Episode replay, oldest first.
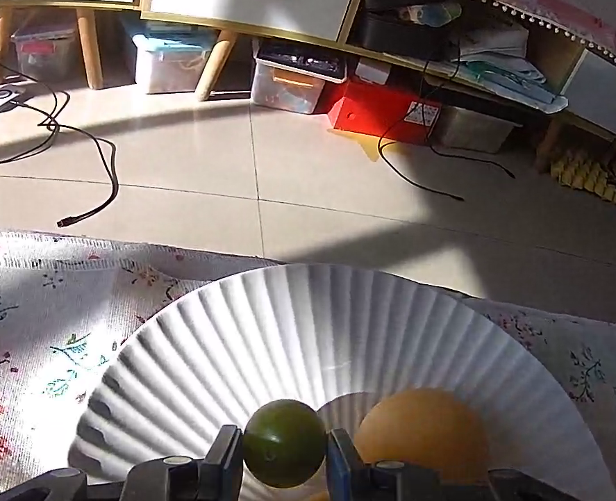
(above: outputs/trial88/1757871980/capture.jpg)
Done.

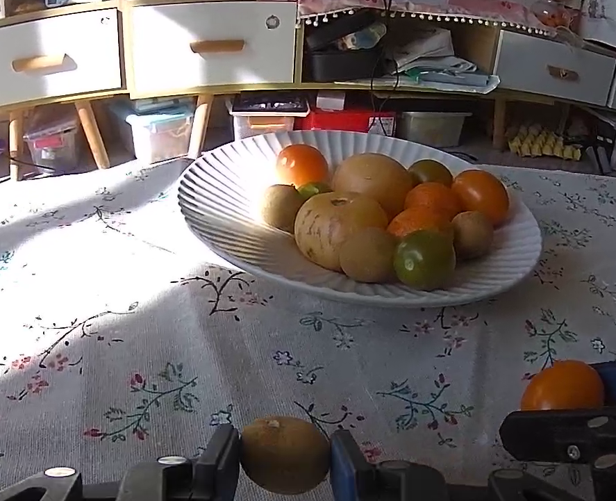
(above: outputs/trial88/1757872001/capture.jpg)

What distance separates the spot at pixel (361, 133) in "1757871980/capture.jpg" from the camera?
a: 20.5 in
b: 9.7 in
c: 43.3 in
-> c
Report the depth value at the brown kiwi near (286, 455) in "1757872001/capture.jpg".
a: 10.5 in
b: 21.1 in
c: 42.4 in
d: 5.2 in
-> d
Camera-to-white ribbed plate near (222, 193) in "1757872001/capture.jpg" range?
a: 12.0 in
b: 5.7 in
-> a
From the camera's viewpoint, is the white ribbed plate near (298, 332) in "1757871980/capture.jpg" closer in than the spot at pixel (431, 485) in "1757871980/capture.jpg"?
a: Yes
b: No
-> b
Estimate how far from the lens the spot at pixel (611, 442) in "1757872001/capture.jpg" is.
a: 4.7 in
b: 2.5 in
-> a
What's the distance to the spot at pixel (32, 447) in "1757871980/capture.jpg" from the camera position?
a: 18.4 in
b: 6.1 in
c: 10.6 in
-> b
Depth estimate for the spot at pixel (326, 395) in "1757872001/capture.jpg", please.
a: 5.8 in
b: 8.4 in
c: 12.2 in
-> b
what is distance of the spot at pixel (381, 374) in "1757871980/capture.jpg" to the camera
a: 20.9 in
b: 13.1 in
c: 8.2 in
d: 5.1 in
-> c
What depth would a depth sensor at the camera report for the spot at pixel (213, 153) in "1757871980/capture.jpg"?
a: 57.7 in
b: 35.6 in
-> b
